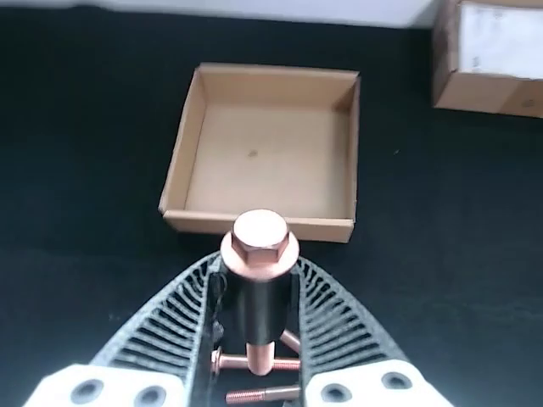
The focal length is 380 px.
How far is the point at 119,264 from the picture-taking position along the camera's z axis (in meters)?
0.345

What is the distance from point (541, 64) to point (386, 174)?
0.529ft

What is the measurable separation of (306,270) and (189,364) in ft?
0.165

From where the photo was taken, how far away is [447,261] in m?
0.326

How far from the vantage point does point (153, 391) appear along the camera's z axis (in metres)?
0.073

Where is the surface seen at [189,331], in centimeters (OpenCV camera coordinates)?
(-1.9, 3.3, 9.5)

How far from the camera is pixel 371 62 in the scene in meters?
0.413

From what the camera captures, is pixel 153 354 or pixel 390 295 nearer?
pixel 153 354

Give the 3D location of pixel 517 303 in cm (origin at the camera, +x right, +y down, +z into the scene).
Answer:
(19.9, 8.5, 30.8)

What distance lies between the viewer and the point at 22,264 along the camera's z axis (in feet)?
1.154

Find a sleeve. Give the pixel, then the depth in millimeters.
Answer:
(258, 307), 123 millimeters

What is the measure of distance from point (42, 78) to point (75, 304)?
0.890 ft

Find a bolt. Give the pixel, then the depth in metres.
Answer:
[260,239], 0.113 metres

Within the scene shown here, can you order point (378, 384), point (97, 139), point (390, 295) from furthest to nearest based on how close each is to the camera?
point (97, 139) → point (390, 295) → point (378, 384)

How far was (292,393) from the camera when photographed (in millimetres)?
291

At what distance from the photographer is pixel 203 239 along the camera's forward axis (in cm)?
34.9

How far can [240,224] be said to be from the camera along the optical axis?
0.387ft

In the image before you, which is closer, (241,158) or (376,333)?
(376,333)

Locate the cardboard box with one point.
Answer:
[272,153]

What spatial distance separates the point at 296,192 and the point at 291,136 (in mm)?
59
